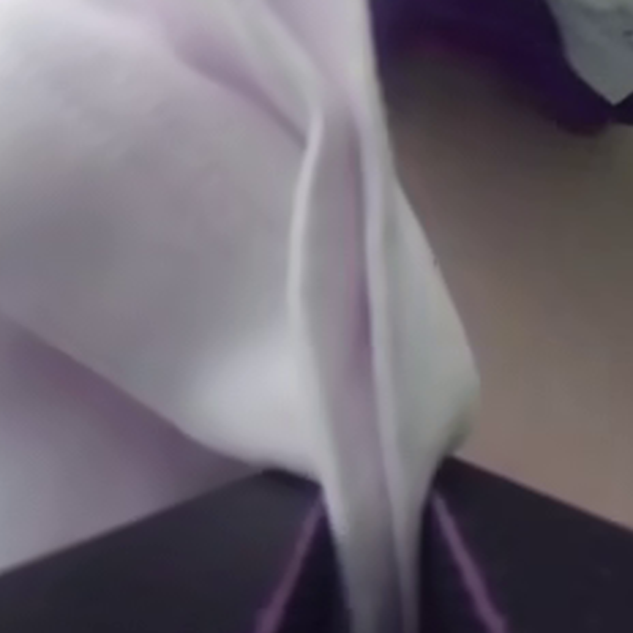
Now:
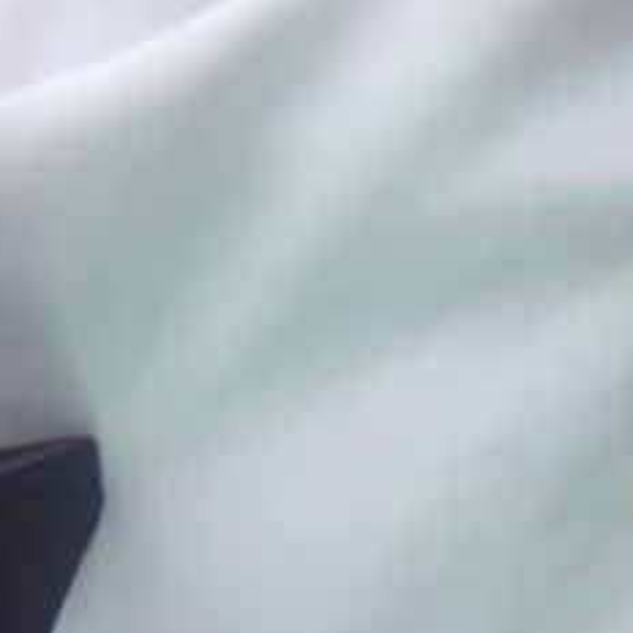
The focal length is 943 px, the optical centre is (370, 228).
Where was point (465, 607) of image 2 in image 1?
out of view
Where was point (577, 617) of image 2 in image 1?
out of view
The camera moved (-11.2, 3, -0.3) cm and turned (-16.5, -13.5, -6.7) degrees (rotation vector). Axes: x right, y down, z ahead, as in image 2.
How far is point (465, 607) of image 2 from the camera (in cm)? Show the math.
In image 1: out of view, so can't triangulate
Depth by eye ≈ 12.7 cm
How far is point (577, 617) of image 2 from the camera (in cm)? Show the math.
In image 1: out of view, so can't triangulate
Depth by eye ≈ 13.5 cm
